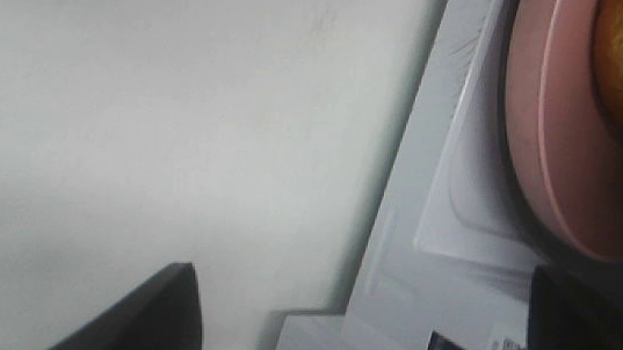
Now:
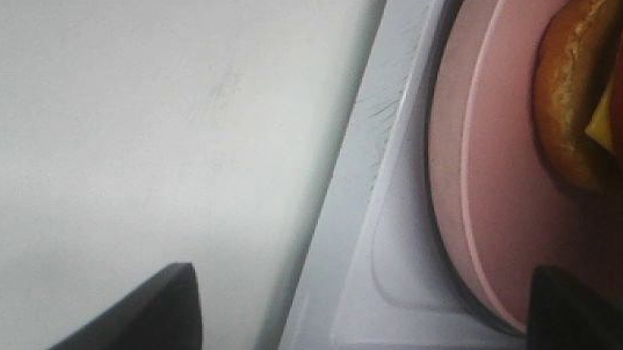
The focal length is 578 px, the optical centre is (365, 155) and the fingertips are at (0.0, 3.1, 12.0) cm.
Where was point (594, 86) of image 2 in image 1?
out of view
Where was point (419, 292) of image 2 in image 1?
[486, 218]
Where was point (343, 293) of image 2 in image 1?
[426, 206]
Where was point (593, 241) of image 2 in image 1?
out of view
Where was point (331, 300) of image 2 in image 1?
[415, 211]
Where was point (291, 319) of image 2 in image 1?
[375, 232]
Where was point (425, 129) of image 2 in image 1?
[501, 63]
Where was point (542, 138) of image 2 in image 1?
[599, 82]
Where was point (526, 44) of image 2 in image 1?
out of view
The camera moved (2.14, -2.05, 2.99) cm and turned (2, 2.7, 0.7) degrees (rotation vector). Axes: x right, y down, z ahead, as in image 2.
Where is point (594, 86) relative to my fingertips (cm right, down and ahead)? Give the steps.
Match in image 1: out of view, so can't triangulate
Estimated depth: about 26.9 cm
Right of the camera = (x - centre x) * depth / focal length = (594 - 365) * 26.9 / 578 = 10.7 cm
Down from the camera = (y - centre y) * depth / focal length = (86 - 155) * 26.9 / 578 = -3.2 cm
From the fingertips = (right, down, depth) - fingertips = (10.7, -3.2, 26.9) - (0.0, 3.1, 12.0) = (10.7, -6.3, 14.9) cm
Would closing now pinch that exact spot? no
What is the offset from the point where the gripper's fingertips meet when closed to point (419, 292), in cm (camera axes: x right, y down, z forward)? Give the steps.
Match in image 1: (486, 218)
Lens distortion: small
With the camera's turn undone = (486, 218) rotated by (-2, -2.7, -0.7) degrees = (459, 237)
Disparity in y = 237 - 292 = -55 px
Pixels from centre = 237 - 155 = 82 px
Depth = (focal length * move down - pixels from centre * move ahead) / disparity = (578 * (-2.05) - 82 * 2.99) / (-55) = (-1184.9 - 245.18) / (-55) = -1430.08 / (-55) = 26.0 cm
Right of the camera = (x - centre x) * depth / focal length = (419 - 365) * 26.0 / 578 = 2.4 cm
Down from the camera = (y - centre y) * depth / focal length = (292 - 155) * 26.0 / 578 = 6.2 cm
From the fingertips = (right, down, depth) - fingertips = (2.4, 6.2, 26.0) - (0.0, 3.1, 12.0) = (2.4, 3.1, 14.0) cm
Would closing now pinch that exact spot? no
